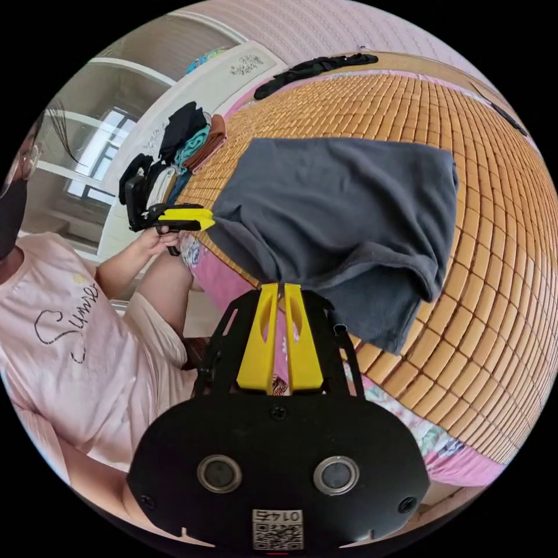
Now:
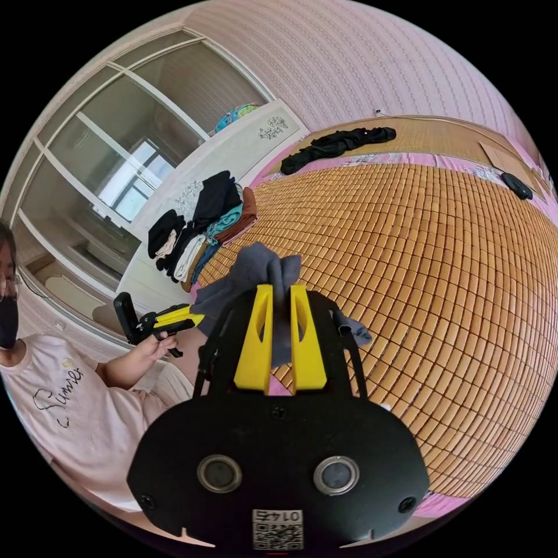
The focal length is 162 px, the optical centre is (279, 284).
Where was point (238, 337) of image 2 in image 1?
on the gripper
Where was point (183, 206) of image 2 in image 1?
[152, 149]
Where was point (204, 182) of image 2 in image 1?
[170, 118]
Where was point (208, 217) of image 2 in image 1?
[173, 145]
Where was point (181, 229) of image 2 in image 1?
[149, 166]
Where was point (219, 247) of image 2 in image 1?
[189, 176]
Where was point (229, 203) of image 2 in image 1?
[194, 126]
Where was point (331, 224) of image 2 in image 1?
[301, 118]
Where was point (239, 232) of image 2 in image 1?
[208, 154]
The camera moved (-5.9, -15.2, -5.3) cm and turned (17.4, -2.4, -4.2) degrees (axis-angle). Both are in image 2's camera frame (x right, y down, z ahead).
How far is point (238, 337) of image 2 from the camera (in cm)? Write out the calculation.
Same point in image 1: it moves with the camera, so can't triangulate
Depth by eye ≈ 7.6 cm
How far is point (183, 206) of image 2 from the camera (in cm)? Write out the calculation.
Same point in image 1: (152, 149)
Lens distortion: too large to triangulate
Depth by eye ≈ 100.0 cm
